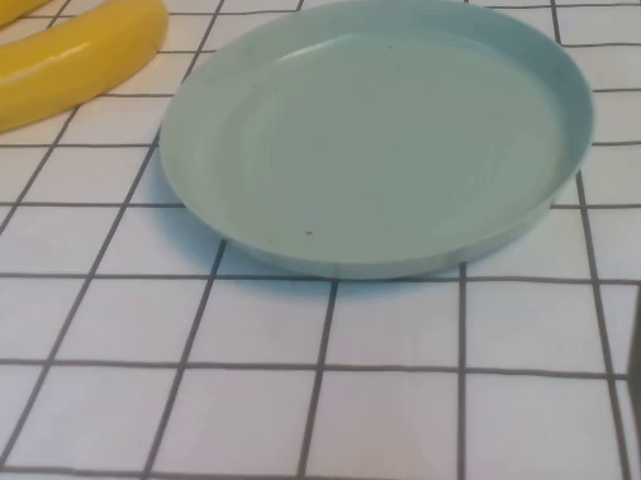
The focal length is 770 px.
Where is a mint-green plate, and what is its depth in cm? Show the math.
Position in the image: (374, 132)
Opposite edges: (160, 138), (590, 138)
Size in pixels = 590 - 160 = 430 px
True size ≈ 19.5 cm
Distance = focal length * true size / size in pixels = 770 * 19.5 / 430 = 34.9 cm
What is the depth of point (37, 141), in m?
0.391
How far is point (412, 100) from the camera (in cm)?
39.0
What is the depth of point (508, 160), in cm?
35.2
